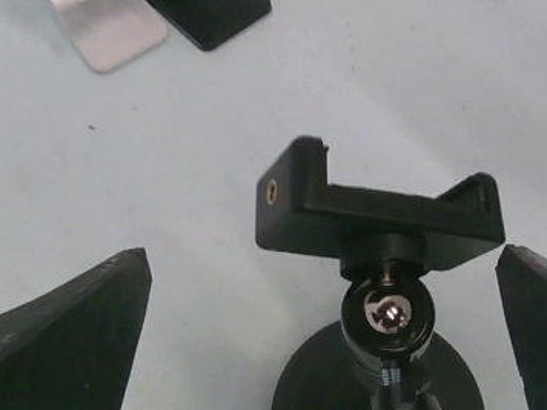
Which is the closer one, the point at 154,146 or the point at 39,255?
the point at 39,255

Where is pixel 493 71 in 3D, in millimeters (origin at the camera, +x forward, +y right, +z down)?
(425, 162, -98)

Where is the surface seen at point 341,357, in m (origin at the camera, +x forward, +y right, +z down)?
(0.325, 0.037, 0.082)

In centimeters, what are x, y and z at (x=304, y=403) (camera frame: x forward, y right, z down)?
(32.0, 1.7, 10.4)

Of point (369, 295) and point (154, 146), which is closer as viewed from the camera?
point (369, 295)

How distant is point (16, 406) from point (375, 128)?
35.1 centimetres

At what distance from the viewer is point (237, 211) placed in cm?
39.5

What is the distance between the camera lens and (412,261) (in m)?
0.18

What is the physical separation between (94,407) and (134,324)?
0.083 ft

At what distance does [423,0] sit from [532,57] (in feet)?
0.33

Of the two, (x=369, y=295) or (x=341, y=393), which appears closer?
(x=369, y=295)

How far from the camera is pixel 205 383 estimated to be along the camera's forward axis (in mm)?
345

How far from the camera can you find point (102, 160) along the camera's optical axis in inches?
16.89

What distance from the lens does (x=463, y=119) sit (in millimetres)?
408

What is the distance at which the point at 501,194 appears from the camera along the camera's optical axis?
0.38 m

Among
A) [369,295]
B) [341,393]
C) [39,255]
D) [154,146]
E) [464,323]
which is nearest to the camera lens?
[369,295]

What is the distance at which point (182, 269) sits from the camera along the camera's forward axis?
38.1cm

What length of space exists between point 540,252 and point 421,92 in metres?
0.14

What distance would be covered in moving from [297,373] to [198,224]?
0.12 m

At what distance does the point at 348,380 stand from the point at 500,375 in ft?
0.28

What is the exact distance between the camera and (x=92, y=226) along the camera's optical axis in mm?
404

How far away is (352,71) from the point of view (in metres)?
0.44

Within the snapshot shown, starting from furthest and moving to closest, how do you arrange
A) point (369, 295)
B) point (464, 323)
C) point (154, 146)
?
point (154, 146)
point (464, 323)
point (369, 295)
